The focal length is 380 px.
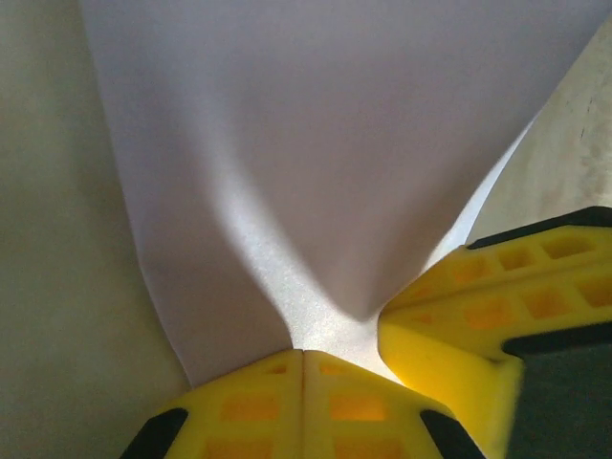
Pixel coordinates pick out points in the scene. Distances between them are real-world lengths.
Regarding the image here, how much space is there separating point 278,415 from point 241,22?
67 mm

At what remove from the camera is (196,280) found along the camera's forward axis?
0.071m

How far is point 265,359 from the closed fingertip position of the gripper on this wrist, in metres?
0.013

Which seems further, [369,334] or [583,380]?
[369,334]

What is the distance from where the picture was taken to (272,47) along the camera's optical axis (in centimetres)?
6.9

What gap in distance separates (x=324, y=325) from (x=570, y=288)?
2.22 inches

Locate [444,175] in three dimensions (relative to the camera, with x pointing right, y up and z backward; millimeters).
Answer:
(45, 18, -116)

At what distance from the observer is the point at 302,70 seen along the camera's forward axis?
2.92 inches

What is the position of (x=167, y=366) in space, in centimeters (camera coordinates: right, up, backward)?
(-2.5, -2.6, -7.2)

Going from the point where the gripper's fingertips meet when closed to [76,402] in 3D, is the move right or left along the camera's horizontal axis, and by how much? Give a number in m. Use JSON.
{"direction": "left", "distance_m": 0.038}

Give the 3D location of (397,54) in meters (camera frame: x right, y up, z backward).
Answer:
(0.024, 0.043, -0.090)

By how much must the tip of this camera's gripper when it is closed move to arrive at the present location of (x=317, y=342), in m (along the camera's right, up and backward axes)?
(0.004, 0.006, -0.004)

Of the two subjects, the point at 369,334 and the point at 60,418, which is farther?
the point at 369,334

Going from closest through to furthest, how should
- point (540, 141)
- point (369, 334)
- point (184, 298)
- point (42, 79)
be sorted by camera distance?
point (42, 79)
point (184, 298)
point (369, 334)
point (540, 141)

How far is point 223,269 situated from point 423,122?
0.222 feet

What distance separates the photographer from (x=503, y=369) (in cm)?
7.2

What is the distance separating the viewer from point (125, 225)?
0.061 meters

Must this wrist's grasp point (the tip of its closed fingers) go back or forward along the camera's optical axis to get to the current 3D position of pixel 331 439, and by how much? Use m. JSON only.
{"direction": "back", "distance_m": 0.037}

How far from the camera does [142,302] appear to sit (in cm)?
6.6

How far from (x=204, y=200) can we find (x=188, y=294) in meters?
0.018

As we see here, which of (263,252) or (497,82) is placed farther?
(497,82)

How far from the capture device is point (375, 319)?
4.37 inches

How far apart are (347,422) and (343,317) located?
0.042 metres

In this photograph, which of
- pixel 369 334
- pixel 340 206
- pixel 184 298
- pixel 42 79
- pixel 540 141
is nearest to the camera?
pixel 42 79

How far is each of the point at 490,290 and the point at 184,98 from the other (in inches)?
3.17

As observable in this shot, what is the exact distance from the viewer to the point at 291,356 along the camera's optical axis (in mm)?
86

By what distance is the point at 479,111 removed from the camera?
0.397 ft
